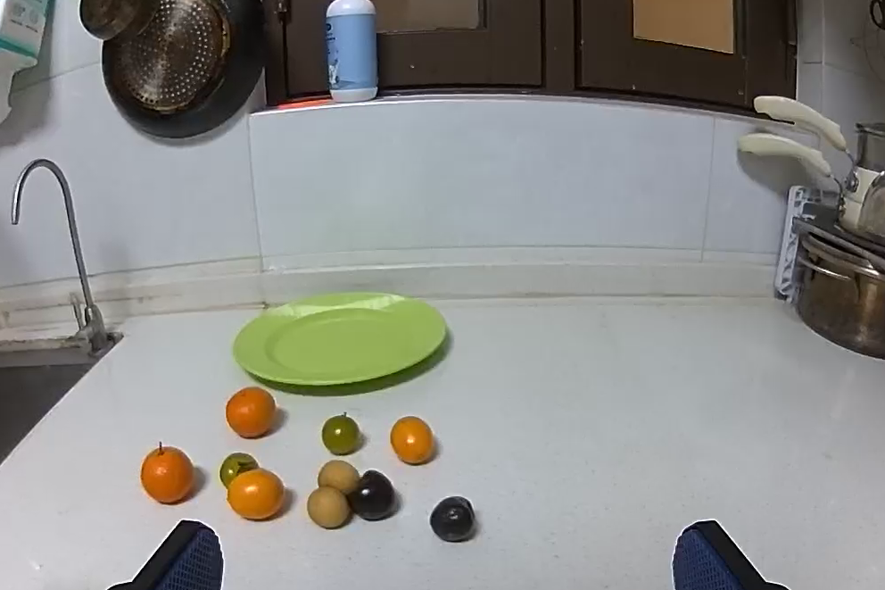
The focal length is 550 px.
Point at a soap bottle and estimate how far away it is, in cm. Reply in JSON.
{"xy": [352, 14], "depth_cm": 53.7}
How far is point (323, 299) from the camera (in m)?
0.63
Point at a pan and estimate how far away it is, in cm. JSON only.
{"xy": [179, 74], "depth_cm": 51.2}
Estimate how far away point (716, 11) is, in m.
0.60
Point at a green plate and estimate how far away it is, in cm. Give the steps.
Pixel: (328, 340)
Opposite edges: (233, 347), (445, 331)
Size in pixels = √((445 − 233)² + (347 − 331)²) = 213 px
Actual size ≈ 21.5 cm
Distance = focal length × actual size ÷ size in pixels = 550 × 21.5 ÷ 213 = 55.5 cm
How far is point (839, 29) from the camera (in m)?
0.52
